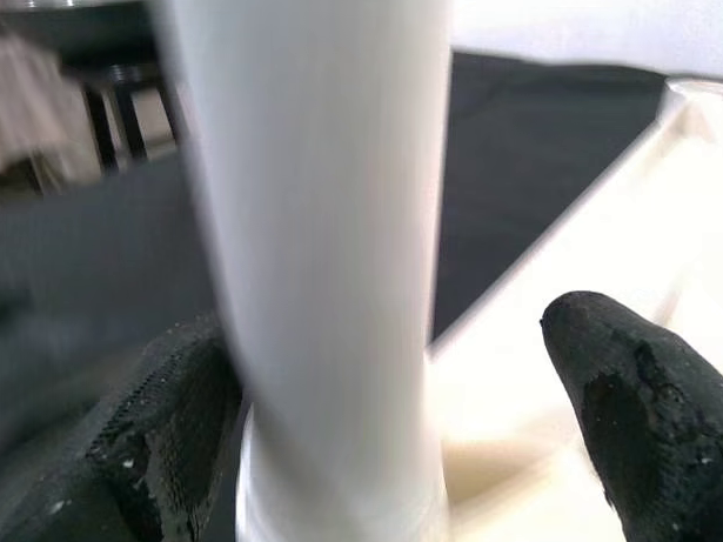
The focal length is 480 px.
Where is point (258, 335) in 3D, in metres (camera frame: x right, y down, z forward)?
(-0.016, 0.010, 0.072)

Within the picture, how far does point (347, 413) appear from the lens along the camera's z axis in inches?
2.96

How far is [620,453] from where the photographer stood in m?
0.07

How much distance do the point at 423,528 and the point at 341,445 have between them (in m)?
0.04

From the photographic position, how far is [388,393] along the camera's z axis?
0.248 ft

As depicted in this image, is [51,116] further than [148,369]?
Yes

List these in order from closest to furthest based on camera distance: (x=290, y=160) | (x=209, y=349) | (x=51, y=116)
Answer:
(x=290, y=160), (x=209, y=349), (x=51, y=116)

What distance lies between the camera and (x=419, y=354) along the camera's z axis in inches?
3.03

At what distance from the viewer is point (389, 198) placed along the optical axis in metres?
0.06

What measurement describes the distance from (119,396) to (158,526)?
17 mm

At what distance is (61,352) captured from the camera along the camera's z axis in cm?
22.6

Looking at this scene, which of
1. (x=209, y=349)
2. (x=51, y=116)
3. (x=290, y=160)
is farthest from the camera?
(x=51, y=116)

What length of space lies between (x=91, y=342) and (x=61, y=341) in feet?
0.05

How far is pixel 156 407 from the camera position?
0.07 m

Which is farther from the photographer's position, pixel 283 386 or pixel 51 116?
pixel 51 116

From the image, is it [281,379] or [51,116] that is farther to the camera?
[51,116]

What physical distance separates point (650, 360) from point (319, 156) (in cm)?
5.3

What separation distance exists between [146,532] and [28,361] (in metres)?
0.20

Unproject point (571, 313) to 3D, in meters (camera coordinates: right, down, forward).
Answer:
(0.039, 0.008, 0.088)

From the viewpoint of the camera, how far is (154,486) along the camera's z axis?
0.204 ft

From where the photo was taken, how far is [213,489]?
0.239ft

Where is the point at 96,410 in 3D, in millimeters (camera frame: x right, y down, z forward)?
(-35, 18, 63)
